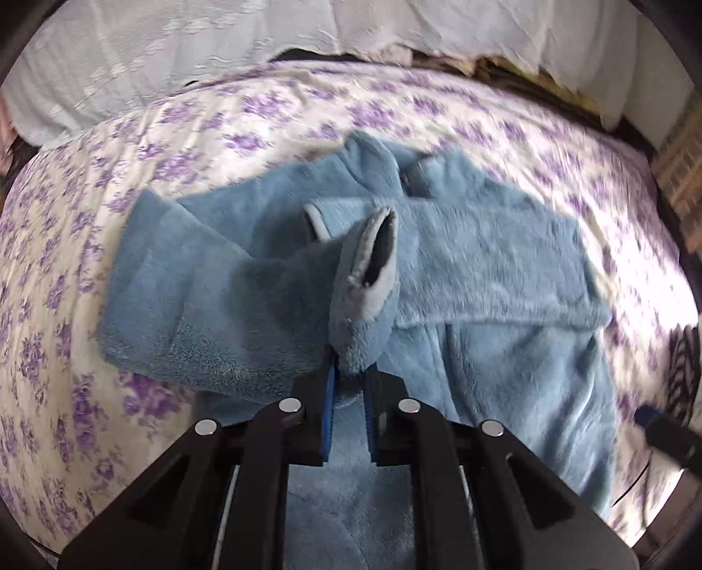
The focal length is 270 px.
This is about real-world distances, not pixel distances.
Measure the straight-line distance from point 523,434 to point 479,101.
approximately 48.3 centimeters
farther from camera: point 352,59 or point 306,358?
point 352,59
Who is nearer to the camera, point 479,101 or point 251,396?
point 251,396
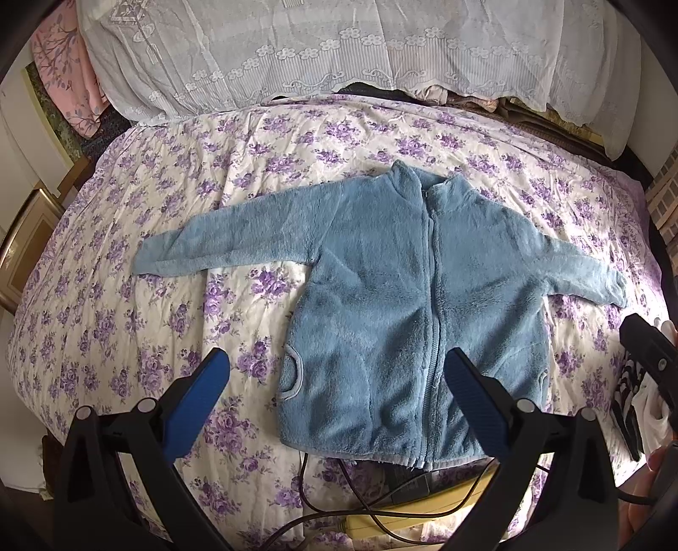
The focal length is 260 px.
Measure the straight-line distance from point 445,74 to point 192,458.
approximately 92.6 centimeters
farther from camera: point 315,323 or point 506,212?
point 506,212
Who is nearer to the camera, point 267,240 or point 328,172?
point 267,240
